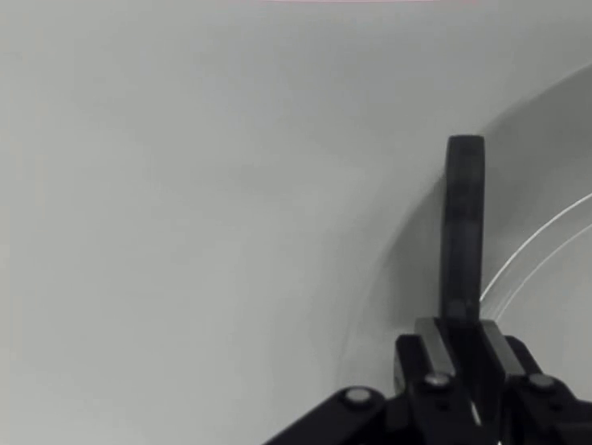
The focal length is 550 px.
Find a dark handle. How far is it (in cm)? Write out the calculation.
Pixel: (463, 218)
Edges: (458, 327), (465, 135)
Size in the image = √((465 − 458)² + (327 − 135)²) = 192 px
Physical size ≈ 5.6 cm
Depth = focal length × physical size ÷ size in the image = 550 × 5.6 ÷ 192 = 16.0 cm
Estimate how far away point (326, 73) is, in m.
0.186
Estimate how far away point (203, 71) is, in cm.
18.8
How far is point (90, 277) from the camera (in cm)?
20.5
